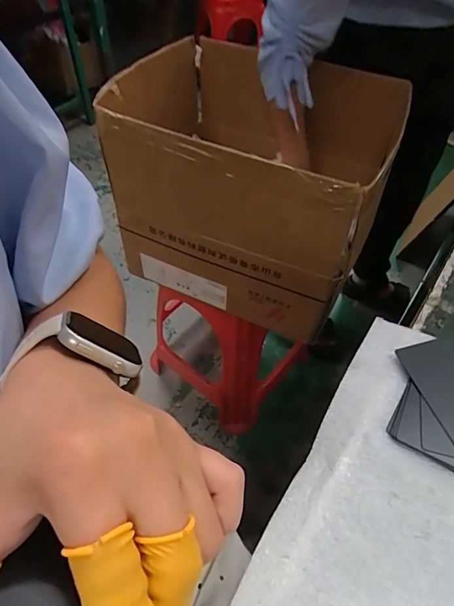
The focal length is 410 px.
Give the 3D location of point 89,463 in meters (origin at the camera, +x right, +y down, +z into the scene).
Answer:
(-0.041, 0.047, 0.121)

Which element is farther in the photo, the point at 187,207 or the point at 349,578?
the point at 187,207

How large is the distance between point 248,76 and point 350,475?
0.710m

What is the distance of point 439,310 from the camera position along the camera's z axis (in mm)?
371

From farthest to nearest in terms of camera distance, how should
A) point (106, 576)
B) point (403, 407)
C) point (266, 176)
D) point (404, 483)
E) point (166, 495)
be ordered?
1. point (266, 176)
2. point (403, 407)
3. point (404, 483)
4. point (166, 495)
5. point (106, 576)

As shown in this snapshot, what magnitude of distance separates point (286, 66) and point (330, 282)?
0.322m

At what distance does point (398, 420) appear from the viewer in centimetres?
30.2

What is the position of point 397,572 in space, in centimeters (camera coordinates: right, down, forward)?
(10.1, 16.0, 24.4)

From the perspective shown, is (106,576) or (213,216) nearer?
(106,576)

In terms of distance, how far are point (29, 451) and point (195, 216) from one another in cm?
52.0

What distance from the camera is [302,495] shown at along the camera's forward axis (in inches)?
10.96

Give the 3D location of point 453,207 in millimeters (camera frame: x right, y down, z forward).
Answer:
(715, -302, 1297)

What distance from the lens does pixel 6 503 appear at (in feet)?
0.422

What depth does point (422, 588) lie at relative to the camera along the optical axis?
0.240m

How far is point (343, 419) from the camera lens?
31.3 centimetres

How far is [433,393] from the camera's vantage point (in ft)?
1.037

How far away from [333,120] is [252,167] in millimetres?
430

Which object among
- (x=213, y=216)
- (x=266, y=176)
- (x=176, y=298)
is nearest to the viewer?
(x=266, y=176)

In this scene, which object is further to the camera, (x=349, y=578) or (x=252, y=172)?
(x=252, y=172)

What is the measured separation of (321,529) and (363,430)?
0.249 ft

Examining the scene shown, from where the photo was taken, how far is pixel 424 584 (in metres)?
0.242

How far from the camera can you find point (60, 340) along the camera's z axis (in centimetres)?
19.1

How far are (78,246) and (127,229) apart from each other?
1.487ft
